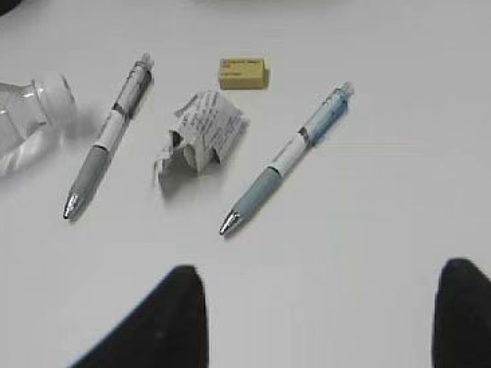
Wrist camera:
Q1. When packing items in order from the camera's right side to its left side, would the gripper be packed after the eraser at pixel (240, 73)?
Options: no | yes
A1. no

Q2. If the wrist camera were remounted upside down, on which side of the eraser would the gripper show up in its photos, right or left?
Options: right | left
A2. left

